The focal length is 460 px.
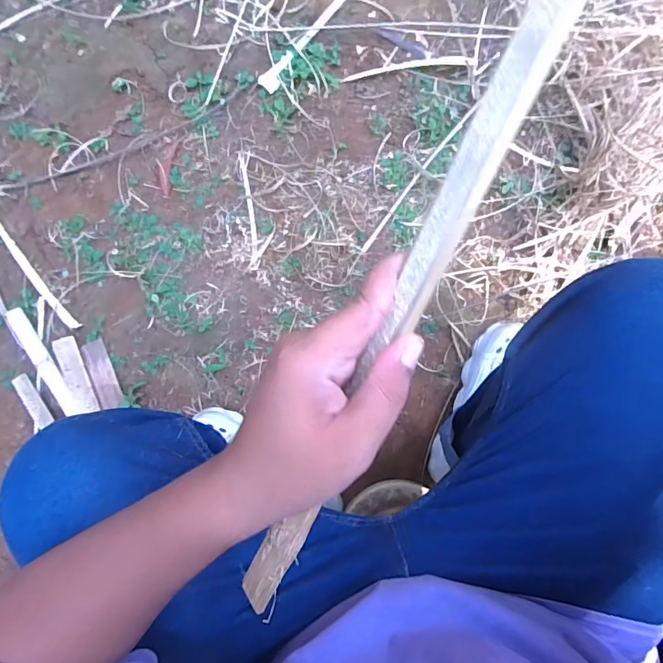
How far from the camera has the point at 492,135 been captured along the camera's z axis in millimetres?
202

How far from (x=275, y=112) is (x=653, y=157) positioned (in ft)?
1.86

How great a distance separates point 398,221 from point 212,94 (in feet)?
1.20

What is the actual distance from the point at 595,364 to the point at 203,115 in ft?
2.34

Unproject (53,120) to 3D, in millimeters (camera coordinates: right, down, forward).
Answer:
(-454, -342, 782)

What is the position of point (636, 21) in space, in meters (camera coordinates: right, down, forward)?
(0.426, -0.431, 0.677)

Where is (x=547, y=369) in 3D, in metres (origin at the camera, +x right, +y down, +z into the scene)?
(0.171, 0.031, 0.363)

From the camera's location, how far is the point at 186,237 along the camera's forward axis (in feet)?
2.58

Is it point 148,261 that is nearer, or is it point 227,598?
point 227,598

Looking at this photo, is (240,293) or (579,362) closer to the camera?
(579,362)

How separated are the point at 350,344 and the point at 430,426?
0.58 m

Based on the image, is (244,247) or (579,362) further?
(244,247)

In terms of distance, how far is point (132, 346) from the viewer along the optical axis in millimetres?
778

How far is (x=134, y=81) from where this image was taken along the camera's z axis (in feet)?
2.59

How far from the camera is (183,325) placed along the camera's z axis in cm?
77.0

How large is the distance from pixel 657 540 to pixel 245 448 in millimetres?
311

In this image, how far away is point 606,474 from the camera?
0.33m

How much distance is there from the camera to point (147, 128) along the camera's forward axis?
79.5cm

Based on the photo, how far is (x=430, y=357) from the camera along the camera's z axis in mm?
774

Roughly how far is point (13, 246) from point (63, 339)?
186 millimetres

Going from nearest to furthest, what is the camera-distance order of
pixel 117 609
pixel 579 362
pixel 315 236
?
pixel 117 609, pixel 579 362, pixel 315 236

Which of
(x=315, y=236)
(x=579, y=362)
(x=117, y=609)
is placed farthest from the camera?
(x=315, y=236)

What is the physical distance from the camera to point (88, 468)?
34.3cm
